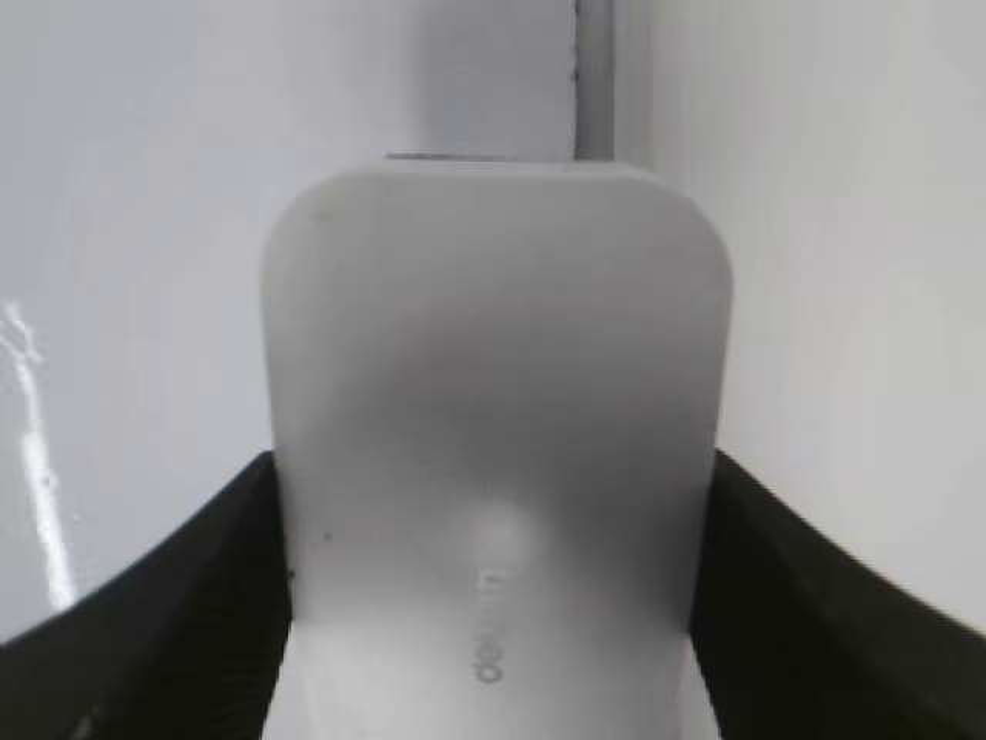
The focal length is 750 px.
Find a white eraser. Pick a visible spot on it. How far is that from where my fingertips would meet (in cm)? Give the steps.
Where the fingertips would meet: pixel (489, 500), depth ≈ 12.1 cm
White eraser: pixel (493, 447), depth ≈ 10.7 cm
Forward = object depth − fingertip depth = 10.7 − 12.1 = -1.4 cm
Right of the fingertips ≈ 0.1 cm
Down from the fingertips ≈ -1.0 cm
Distance = √(forward² + right² + down²) = √((-1.4)² + 0.1² + (-1.0)²) = 1.7 cm
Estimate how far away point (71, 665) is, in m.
0.067
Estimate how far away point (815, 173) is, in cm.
29.2
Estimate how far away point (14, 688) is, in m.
0.063
